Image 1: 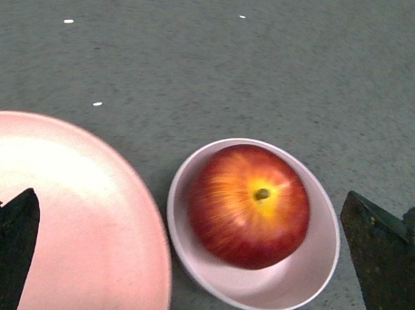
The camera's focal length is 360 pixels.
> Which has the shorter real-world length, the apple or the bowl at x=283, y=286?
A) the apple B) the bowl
A)
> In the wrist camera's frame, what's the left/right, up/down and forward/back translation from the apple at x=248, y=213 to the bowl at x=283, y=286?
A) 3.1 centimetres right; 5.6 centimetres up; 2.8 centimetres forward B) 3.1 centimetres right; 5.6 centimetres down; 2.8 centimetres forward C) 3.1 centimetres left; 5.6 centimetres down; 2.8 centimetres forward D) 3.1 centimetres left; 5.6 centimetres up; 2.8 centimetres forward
B)
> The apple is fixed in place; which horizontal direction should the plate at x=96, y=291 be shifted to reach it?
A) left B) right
B)
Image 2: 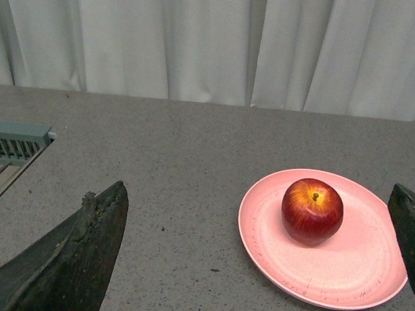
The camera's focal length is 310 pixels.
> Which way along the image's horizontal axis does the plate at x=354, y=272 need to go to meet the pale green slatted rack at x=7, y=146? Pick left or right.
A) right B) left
B)
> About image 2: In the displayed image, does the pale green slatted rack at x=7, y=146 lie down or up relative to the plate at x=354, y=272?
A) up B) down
A)
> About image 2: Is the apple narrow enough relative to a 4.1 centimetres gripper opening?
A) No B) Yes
A)
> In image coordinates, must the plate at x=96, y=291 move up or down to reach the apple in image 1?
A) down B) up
B)
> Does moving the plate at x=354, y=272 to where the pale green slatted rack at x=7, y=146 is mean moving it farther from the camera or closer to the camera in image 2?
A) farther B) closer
A)
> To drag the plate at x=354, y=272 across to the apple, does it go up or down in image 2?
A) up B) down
A)
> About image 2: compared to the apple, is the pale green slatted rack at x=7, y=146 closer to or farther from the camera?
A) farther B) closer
A)
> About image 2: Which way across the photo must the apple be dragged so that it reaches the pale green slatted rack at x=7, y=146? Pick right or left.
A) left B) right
A)
